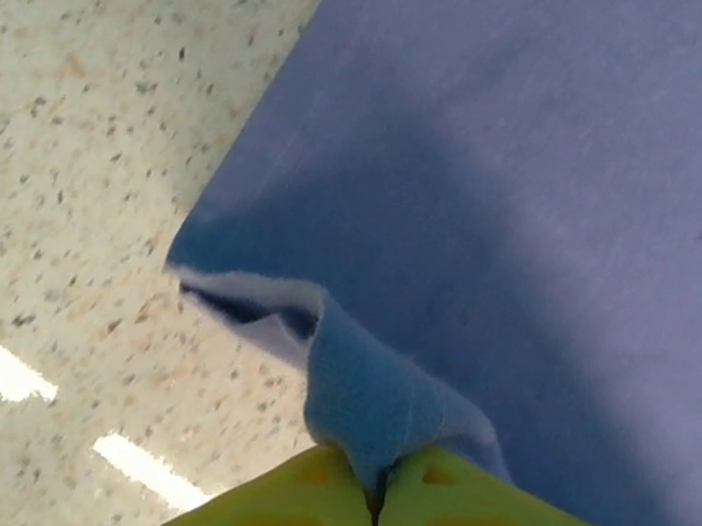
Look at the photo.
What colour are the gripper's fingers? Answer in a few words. Yellow-green
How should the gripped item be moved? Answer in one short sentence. Keep a firm pinch on its edge and lift it slowly so it doesn't slip or bunch up.
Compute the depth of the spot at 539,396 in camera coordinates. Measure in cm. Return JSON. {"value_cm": 22}
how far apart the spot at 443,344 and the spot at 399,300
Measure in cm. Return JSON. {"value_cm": 2}
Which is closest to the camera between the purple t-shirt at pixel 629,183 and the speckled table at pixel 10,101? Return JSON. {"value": "speckled table"}
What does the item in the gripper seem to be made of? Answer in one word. Fabric
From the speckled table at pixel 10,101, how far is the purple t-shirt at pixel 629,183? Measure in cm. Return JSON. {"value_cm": 20}
